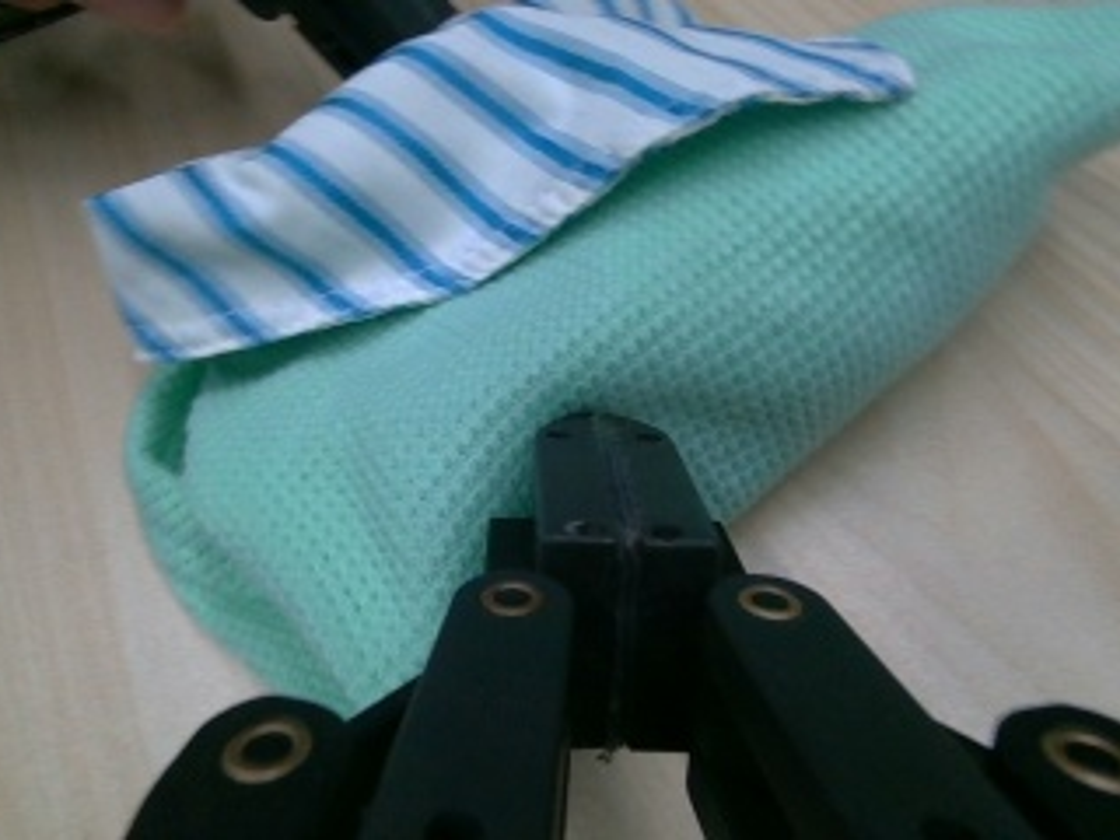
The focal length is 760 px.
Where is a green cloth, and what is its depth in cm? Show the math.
Location: (792, 253)
Endpoints: (613, 194), (759, 496)
Size in the image = sqrt((759 - 613)^2 + (496 - 194)^2) = 335 px
Physical size: about 5.6 cm
Distance = focal length * physical size / size in the image = 760 * 5.6 / 335 = 12.7 cm
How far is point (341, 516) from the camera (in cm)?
10.1
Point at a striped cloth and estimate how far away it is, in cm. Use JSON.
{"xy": [348, 222], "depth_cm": 12.9}
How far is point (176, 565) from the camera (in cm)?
13.2
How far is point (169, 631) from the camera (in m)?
0.130
